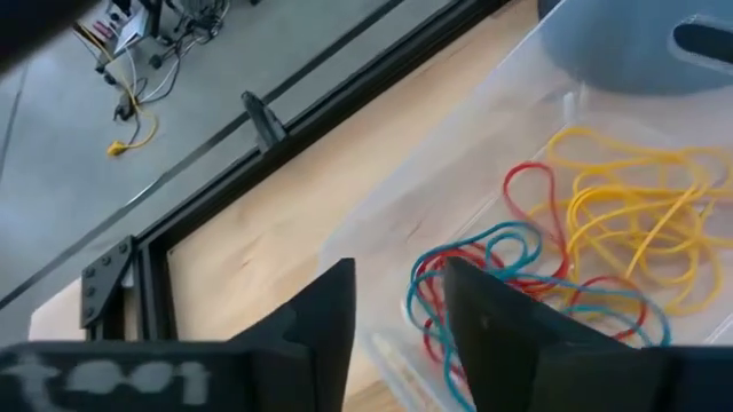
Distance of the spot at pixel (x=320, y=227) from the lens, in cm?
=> Roughly 27.5 centimeters from the viewpoint.
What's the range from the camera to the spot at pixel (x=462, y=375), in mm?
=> 192 millimeters from the camera.
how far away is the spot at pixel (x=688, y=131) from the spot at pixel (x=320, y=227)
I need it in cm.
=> Roughly 23.1 centimeters in a straight line.
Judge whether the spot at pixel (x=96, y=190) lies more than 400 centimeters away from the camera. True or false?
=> false
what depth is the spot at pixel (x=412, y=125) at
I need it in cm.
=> Maybe 28.3 centimeters.
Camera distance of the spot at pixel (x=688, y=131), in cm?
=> Depth: 20.0 centimeters.
